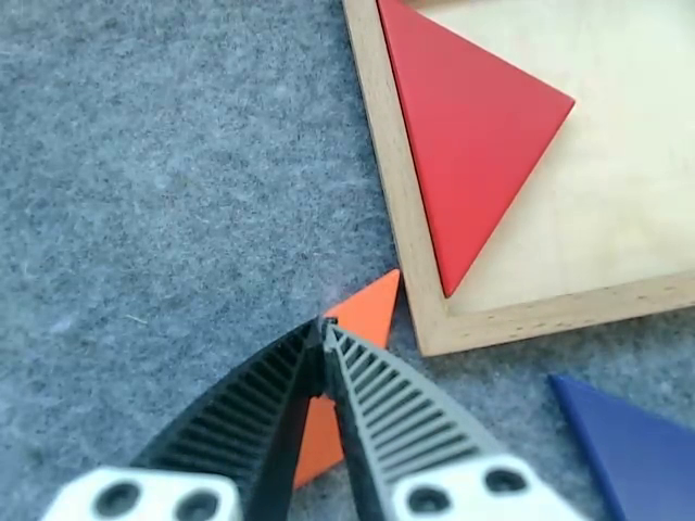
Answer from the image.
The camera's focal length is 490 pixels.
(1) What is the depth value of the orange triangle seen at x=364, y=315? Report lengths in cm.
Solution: 13
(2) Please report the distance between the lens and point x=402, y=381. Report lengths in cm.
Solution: 10
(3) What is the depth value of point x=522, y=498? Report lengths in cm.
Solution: 7
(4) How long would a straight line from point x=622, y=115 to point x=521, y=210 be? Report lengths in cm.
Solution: 4
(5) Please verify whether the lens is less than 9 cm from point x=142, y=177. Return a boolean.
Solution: False
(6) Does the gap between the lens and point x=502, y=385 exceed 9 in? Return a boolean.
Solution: False
